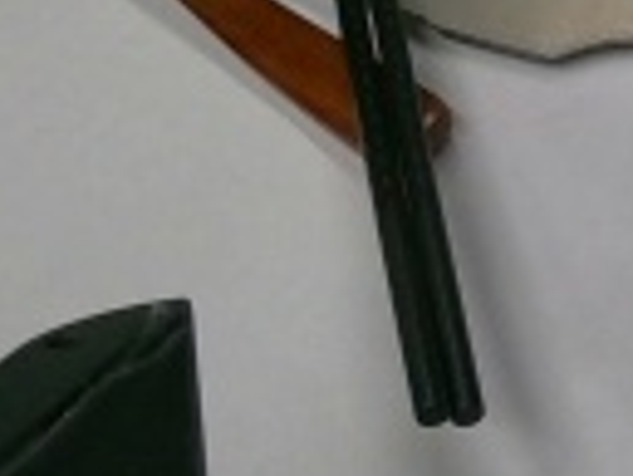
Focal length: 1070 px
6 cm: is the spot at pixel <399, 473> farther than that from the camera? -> yes
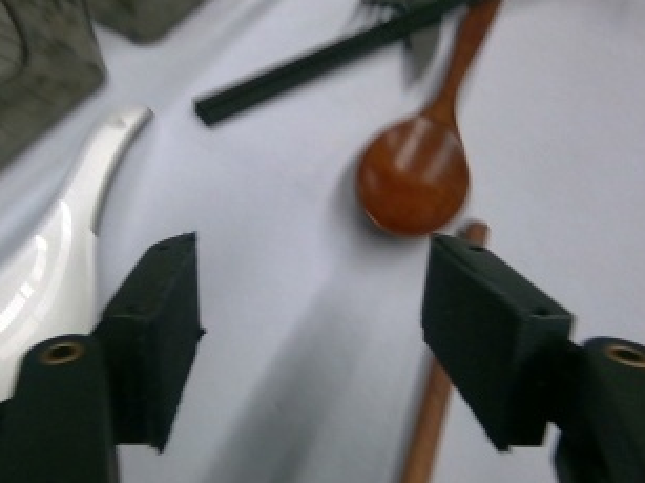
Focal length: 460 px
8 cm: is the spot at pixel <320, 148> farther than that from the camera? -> yes
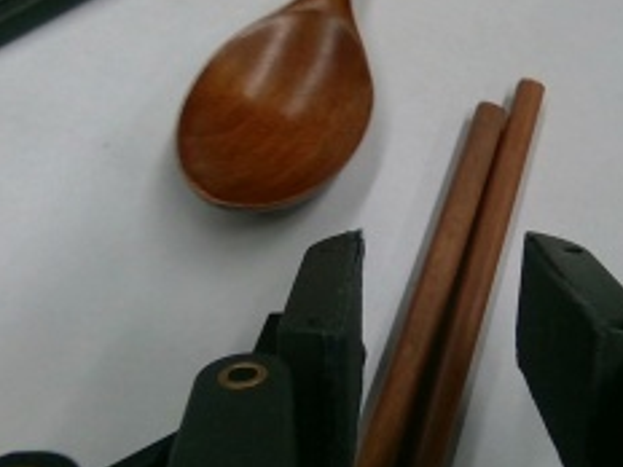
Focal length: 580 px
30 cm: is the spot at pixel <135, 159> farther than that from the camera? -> no
